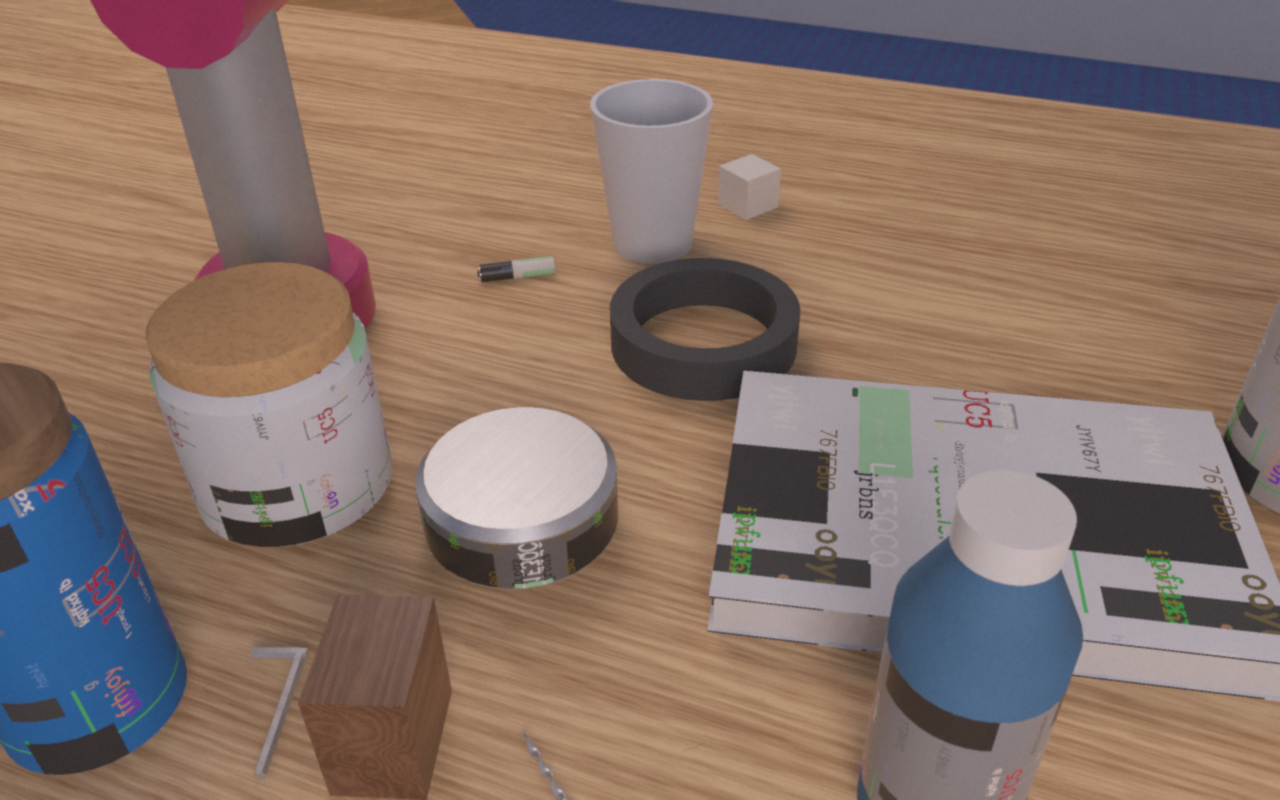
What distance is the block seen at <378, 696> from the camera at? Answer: 34.1 centimeters
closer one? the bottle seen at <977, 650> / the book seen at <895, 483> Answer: the bottle
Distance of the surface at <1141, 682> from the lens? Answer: 40.3 centimeters
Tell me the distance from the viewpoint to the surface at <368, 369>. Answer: 45.5 centimeters
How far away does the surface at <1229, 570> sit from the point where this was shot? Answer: 42.0 centimeters
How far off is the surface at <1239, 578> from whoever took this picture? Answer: 41.6 centimeters
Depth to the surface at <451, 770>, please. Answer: 37.9 centimeters
